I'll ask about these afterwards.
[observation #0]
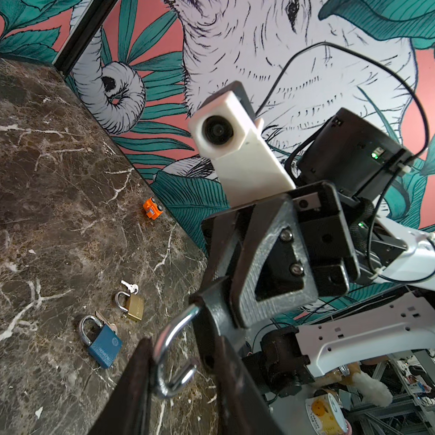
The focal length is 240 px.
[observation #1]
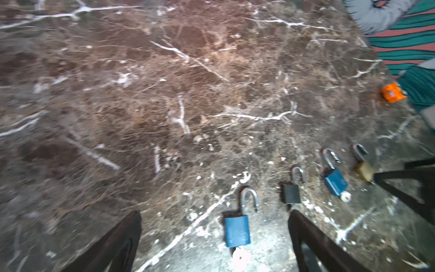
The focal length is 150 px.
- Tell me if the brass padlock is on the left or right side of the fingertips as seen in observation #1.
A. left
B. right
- B.
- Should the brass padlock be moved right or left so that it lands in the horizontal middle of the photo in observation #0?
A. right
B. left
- A.
